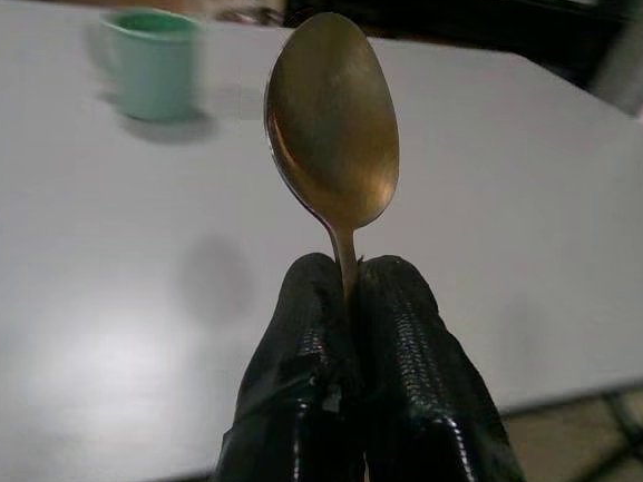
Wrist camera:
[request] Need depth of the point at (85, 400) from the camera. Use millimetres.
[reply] 200mm.
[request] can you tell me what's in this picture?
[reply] a gripper with black fingers is holding a gold-toned spoon upright over a white table, with a mint green mug in the background.
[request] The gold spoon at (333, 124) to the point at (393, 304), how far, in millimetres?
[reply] 61mm.
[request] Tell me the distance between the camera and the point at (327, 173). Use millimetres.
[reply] 116mm.
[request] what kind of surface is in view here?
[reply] it's a plain, smooth white tabletop.
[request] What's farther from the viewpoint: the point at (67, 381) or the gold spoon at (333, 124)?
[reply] The point at (67, 381).
